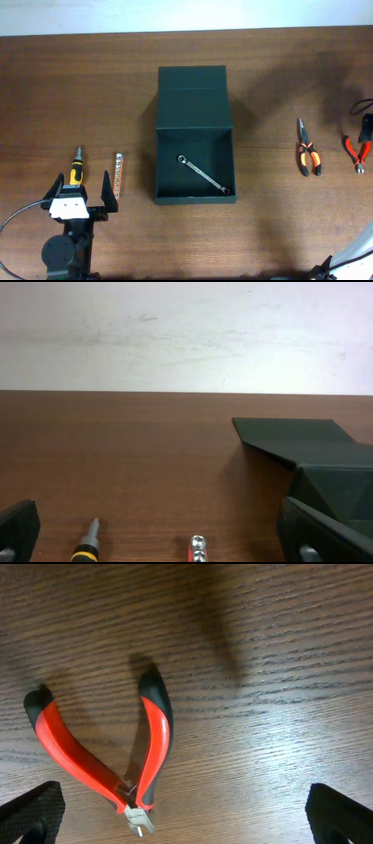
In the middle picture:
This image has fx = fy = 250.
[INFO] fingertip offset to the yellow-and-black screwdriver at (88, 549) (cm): left: 6.8; down: 14.2; forward: 9.2
